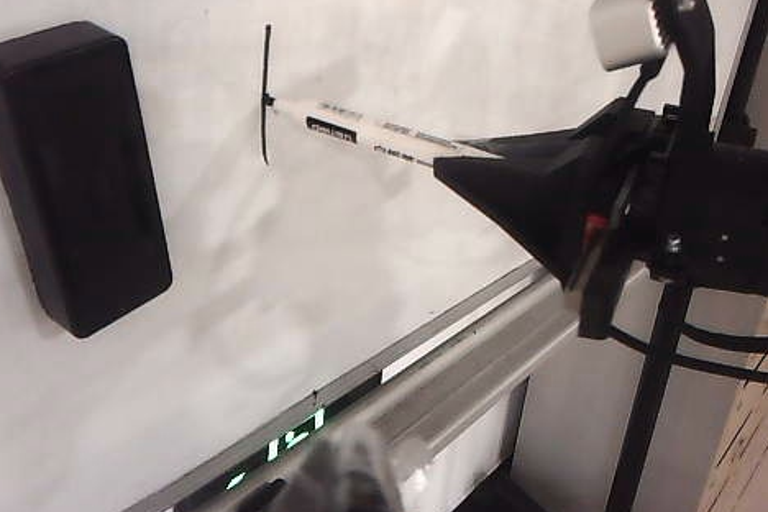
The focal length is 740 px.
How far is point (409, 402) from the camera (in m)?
0.581
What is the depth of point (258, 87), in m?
0.378
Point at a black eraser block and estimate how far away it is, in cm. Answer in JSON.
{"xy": [56, 97], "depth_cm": 26.9}
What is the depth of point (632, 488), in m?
1.459
